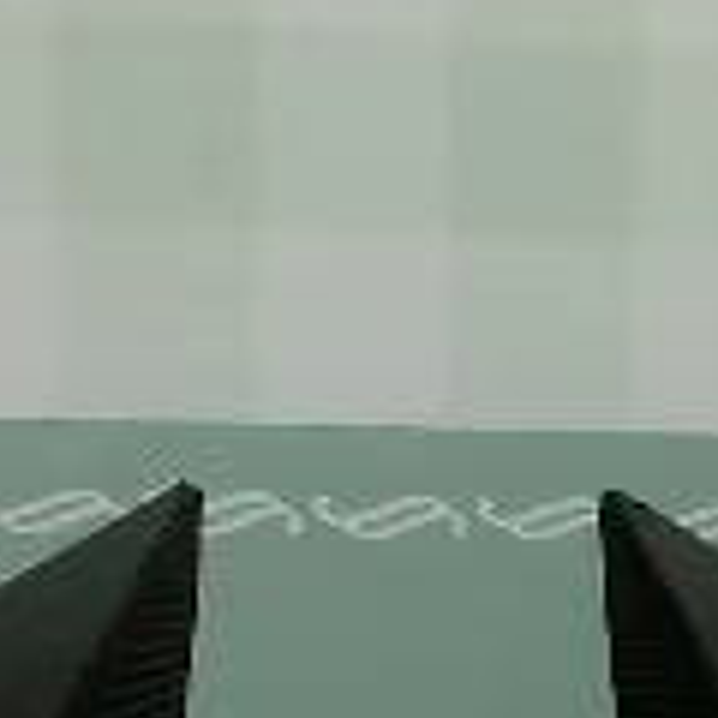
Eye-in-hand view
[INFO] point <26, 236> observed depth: 28.3 cm.
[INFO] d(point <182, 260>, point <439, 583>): 8.6 cm.
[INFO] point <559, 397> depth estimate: 29.8 cm.
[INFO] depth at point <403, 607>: 30.3 cm.
